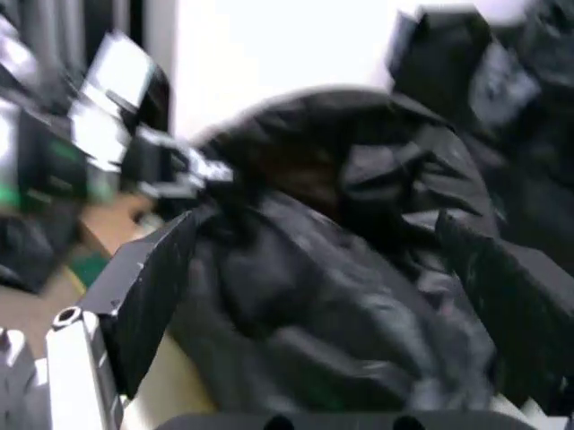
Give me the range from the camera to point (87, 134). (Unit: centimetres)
22.3 cm.
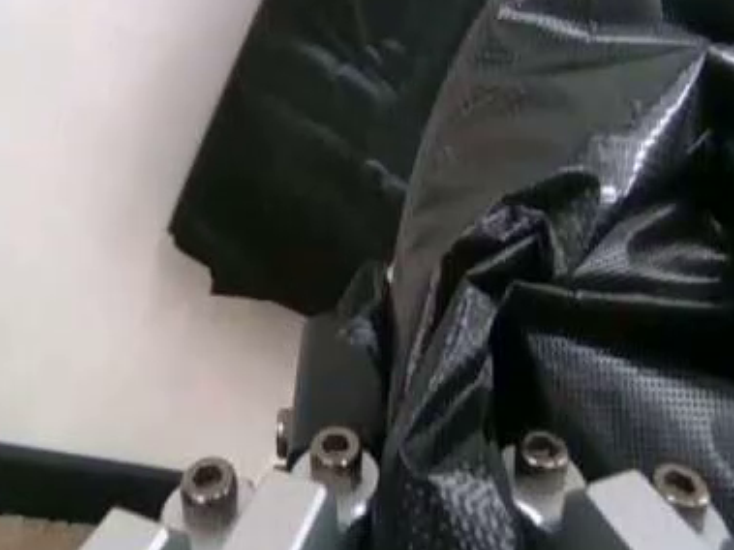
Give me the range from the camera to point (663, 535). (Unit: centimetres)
7.4 cm.
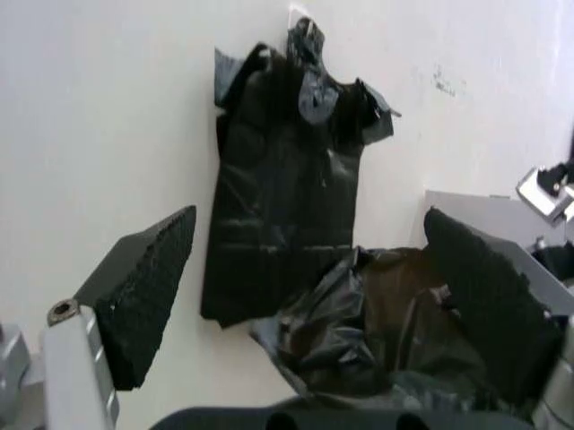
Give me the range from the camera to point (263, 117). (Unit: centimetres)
47.3 cm.
